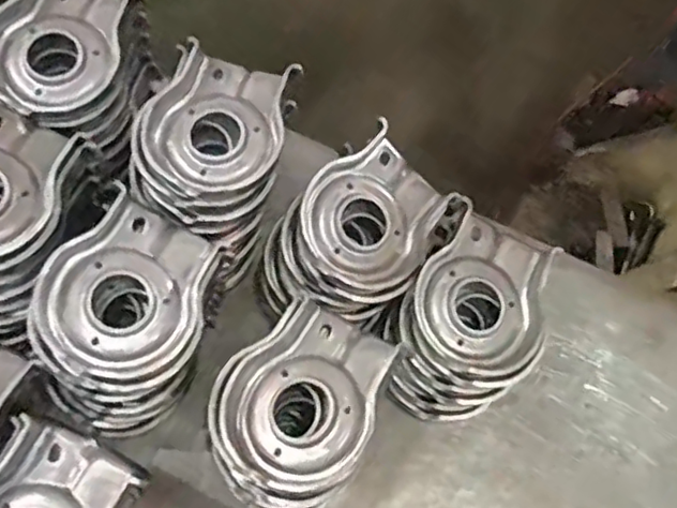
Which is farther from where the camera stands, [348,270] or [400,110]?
[400,110]

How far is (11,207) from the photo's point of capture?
458mm

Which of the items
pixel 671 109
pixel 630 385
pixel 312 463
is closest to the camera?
pixel 312 463

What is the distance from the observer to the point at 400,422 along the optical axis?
549 mm

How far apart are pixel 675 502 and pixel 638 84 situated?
1225mm

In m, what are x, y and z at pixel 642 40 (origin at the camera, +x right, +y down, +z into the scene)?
(0.703, -0.495, 1.496)

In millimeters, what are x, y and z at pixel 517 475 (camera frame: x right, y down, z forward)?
(149, 184, 540)

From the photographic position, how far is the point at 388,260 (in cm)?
51.6

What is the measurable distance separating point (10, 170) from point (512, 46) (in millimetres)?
1532

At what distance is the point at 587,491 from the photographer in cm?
54.0

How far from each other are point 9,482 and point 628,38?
5.111 feet

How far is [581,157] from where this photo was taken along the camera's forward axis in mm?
1320

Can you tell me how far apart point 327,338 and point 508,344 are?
0.14m

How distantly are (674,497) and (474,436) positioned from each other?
17.6 cm

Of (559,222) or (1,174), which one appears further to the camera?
(559,222)

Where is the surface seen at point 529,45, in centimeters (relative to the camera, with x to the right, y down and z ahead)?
(50.4, -54.8, 170.7)

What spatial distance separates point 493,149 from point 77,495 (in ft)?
4.87

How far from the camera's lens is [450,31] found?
6.070 ft

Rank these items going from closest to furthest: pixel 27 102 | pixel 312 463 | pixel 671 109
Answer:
pixel 312 463
pixel 27 102
pixel 671 109

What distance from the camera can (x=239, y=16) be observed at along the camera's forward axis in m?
2.23

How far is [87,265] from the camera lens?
45.9 cm

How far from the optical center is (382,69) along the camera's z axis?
6.420 feet

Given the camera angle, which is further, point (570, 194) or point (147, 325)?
point (570, 194)
